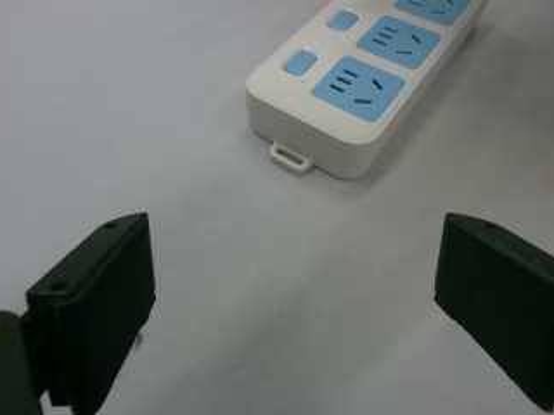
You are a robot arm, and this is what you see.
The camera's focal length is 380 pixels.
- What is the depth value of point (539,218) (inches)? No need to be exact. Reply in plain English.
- Seen from the camera, point (539,218) lies at a depth of 7 inches.
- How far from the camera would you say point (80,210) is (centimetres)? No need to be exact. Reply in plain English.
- Point (80,210) is at a depth of 18 centimetres.
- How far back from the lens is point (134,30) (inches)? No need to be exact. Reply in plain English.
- Relative to the camera, point (134,30) sits at a depth of 10 inches.
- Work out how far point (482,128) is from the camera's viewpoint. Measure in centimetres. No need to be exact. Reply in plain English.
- Point (482,128) is at a depth of 20 centimetres.
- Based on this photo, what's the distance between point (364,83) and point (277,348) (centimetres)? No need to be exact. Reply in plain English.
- Point (364,83) and point (277,348) are 13 centimetres apart.
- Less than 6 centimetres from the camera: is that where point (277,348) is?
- No
